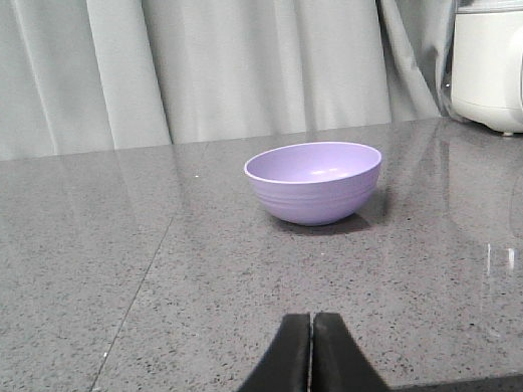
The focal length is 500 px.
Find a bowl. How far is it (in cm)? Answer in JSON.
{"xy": [311, 183], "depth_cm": 42.1}
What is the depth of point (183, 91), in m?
0.836
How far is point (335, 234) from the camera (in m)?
0.460
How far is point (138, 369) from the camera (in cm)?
30.6
